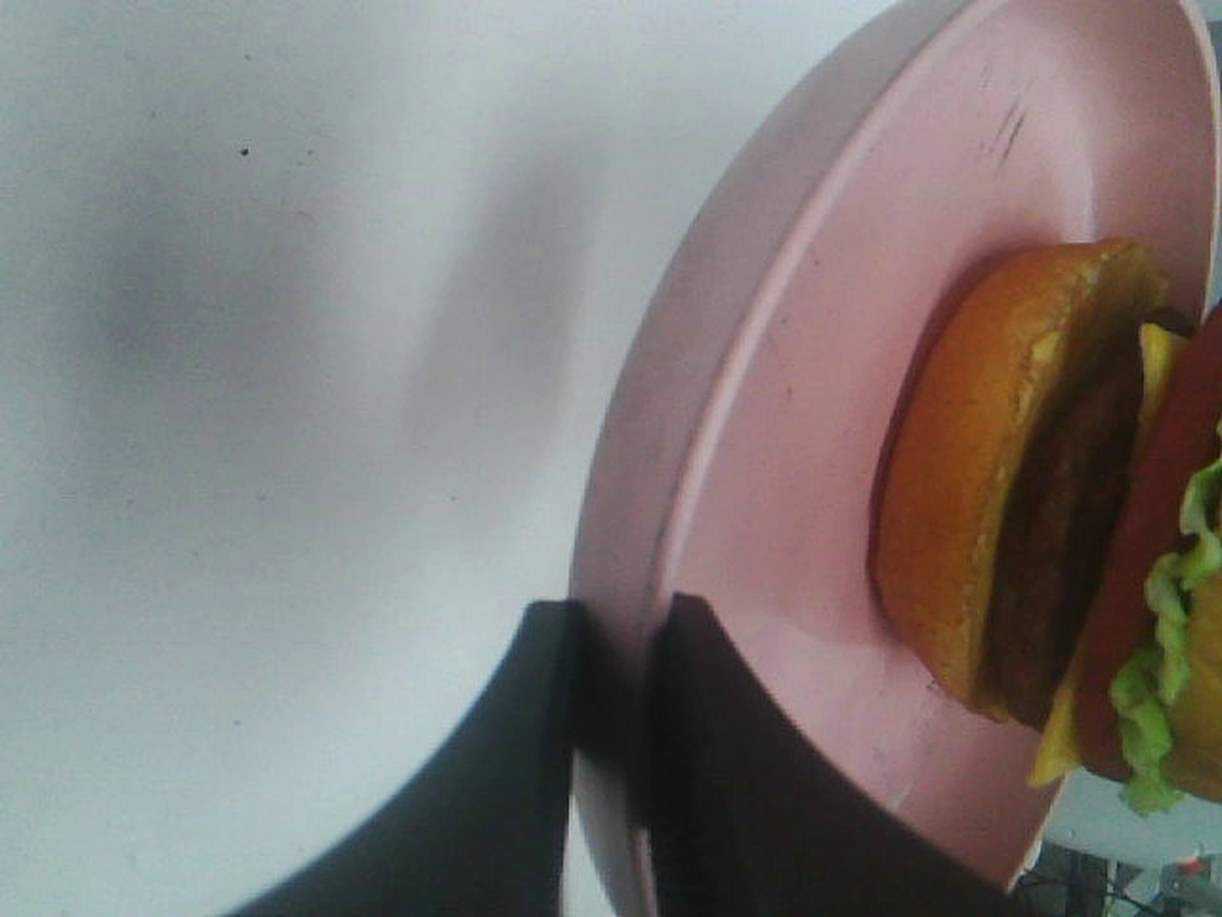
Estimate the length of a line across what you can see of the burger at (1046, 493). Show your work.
Actual size ≈ 9.4 cm
Opposite edges: (1046, 247), (1046, 780)
Apparent size = 780 − 247 = 533 px
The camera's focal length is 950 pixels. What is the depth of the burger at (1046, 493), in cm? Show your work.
Distance from the camera = focal length × actual size / apparent size = 950 × 9.4 / 533 = 16.8 cm
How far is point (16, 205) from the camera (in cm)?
18.8
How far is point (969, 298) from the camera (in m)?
0.176
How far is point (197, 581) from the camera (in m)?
0.218
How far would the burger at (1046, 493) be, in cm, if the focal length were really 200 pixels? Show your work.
Distance from the camera = focal length × actual size / apparent size = 200 × 9.4 / 533 = 3.5 cm
